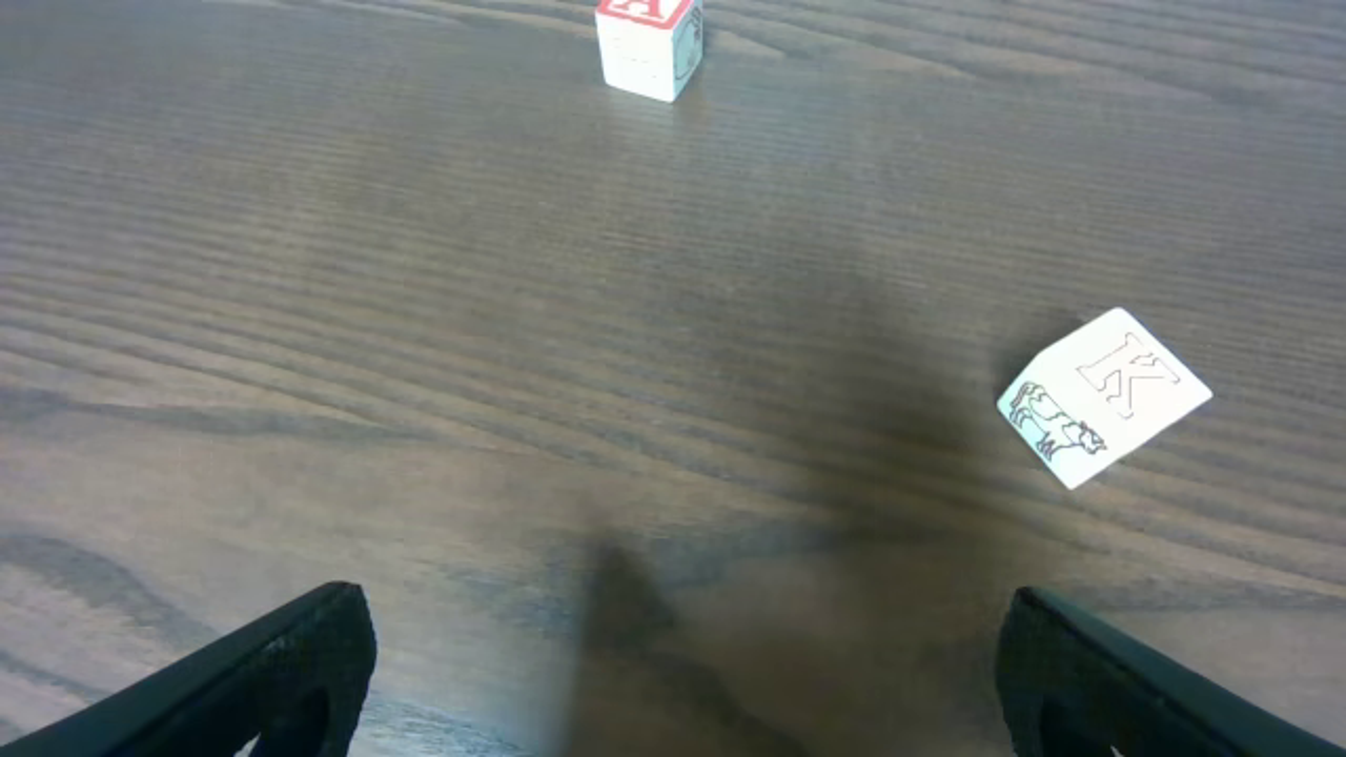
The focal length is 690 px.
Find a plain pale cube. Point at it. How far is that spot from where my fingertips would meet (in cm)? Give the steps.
Where the fingertips would meet: at (669, 621), depth ≈ 9.5 cm
Plain pale cube: at (646, 59), depth ≈ 24.7 cm
Ahead = object depth - fingertip depth = 24.7 - 9.5 = 15.2 cm
Right of the fingertips ≈ -1.0 cm
Down from the fingertips ≈ -15.0 cm
Straight-line distance = √(ahead² + right² + down²) = √(15.2² + (-1.0)² + (-15.0)²) = 21.4 cm
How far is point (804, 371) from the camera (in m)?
0.20
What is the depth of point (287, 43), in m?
0.28
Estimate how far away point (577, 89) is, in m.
0.26
